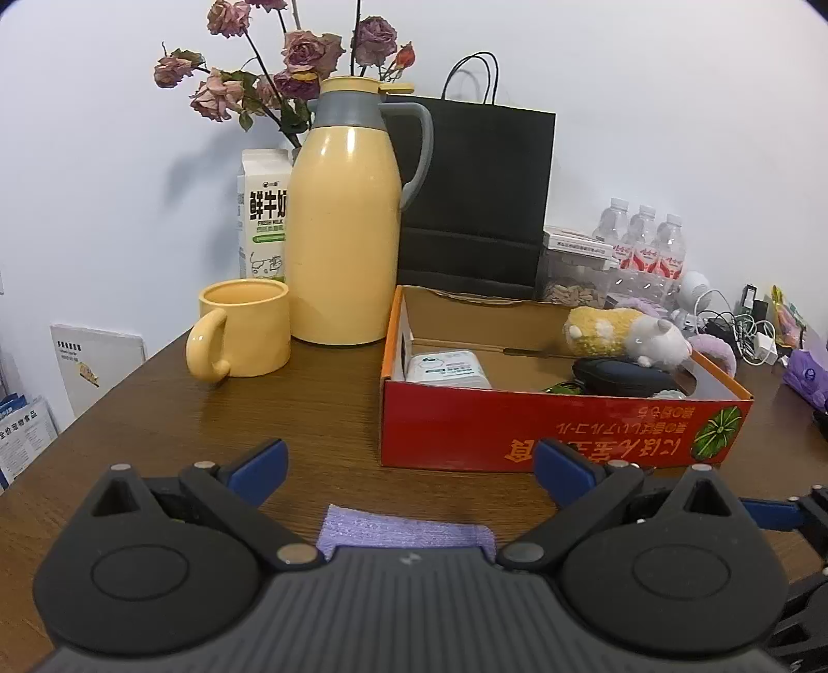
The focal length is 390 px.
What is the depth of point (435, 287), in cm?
57.1
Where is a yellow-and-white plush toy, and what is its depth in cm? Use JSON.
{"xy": [626, 337], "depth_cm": 34.9}
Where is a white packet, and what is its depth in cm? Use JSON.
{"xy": [447, 368], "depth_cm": 30.6}
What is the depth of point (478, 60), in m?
0.523
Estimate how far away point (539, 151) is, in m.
0.478
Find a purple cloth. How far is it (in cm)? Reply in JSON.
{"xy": [404, 533], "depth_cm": 20.2}
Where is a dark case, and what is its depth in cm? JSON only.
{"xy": [621, 374], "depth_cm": 30.9}
